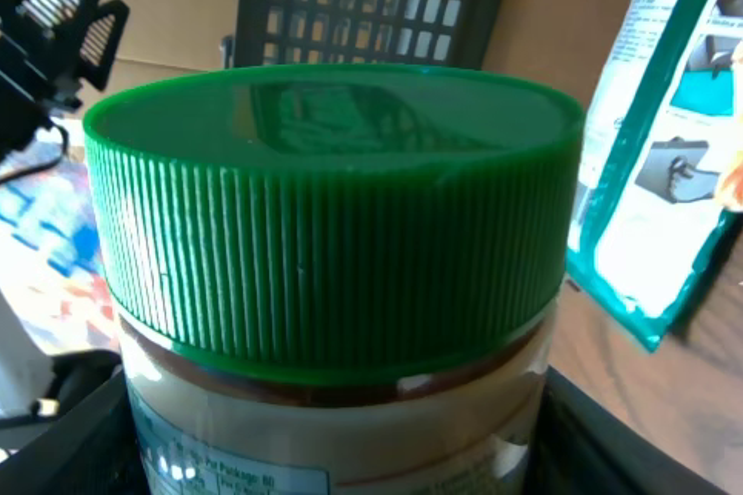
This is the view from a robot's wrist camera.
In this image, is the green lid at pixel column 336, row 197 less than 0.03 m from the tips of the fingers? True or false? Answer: false
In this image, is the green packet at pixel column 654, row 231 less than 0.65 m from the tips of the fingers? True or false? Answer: true
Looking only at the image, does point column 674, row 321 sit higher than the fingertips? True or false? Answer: true
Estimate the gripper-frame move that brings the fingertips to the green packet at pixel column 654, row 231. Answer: right: 0.183 m, down: 0.052 m, forward: 0.178 m
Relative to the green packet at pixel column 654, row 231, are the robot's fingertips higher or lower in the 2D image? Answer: lower
